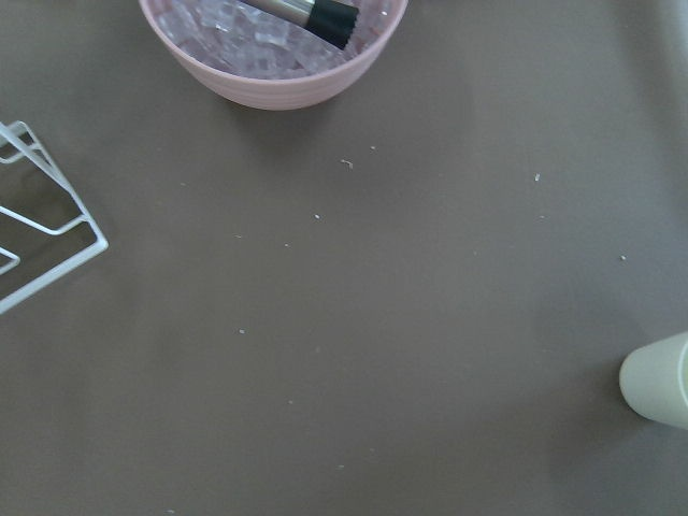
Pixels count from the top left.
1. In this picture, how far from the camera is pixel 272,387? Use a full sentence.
Measured from the camera, pixel 272,387 is 377 mm away.
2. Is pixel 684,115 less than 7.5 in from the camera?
No.
